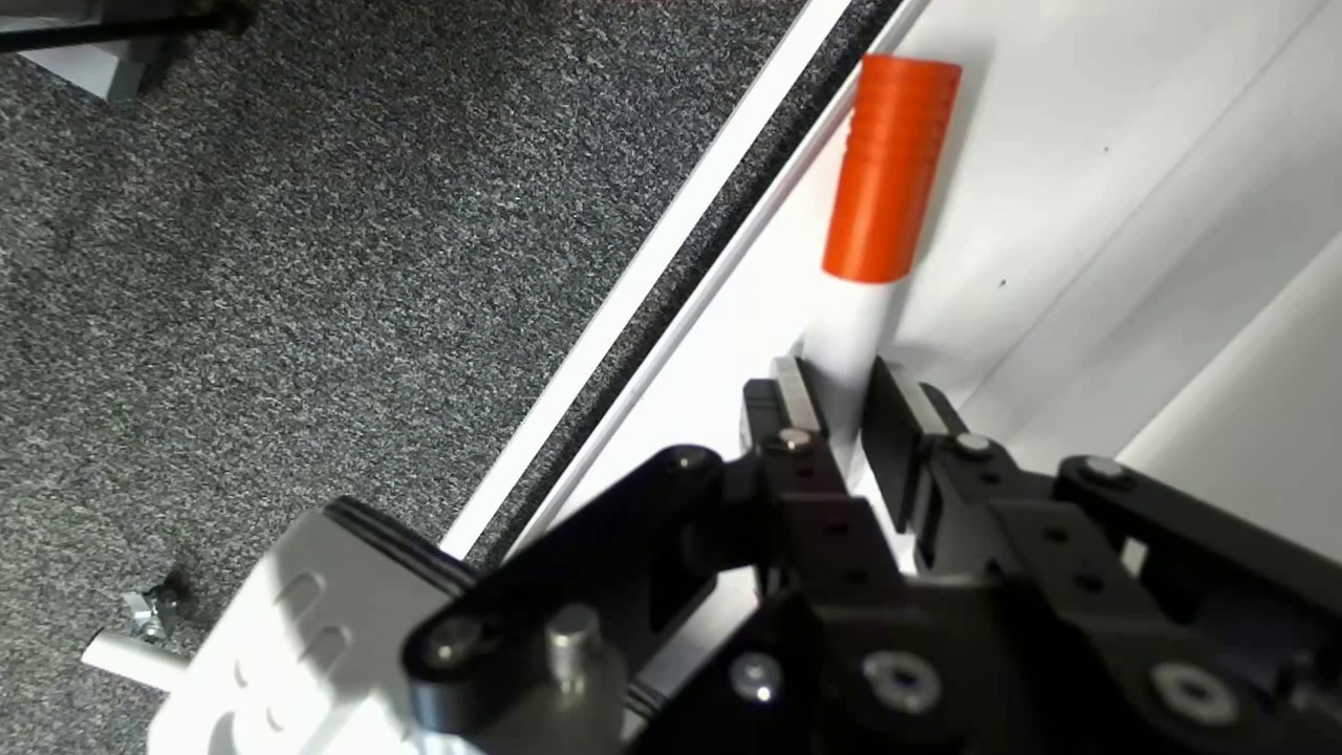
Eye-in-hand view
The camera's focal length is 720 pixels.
[request] Let's figure out how wide the orange-red cap located at (906, 87) is. Reply in plain English.
[reply] It measures about 0.8 in.
[request] wondering how long the orange-red cap located at (906, 87) is
Reply in plain English.
[reply] Somewhere around 1.7 in.
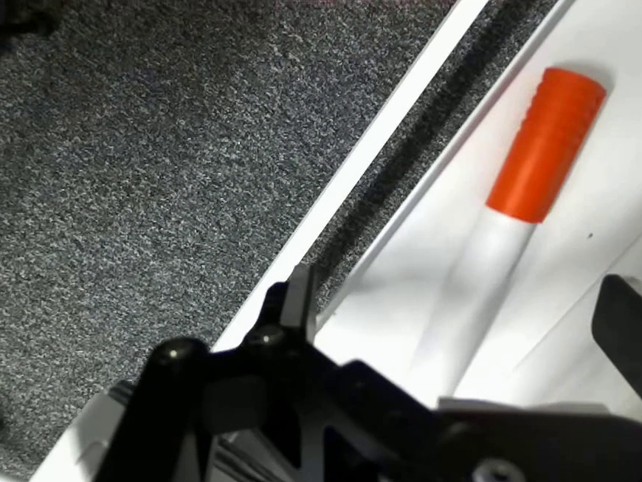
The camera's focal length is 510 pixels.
[request] Let's figure out how wide the red-orange cap located at (570, 93) is. Reply in plain English.
[reply] It measures about 0.7 in.
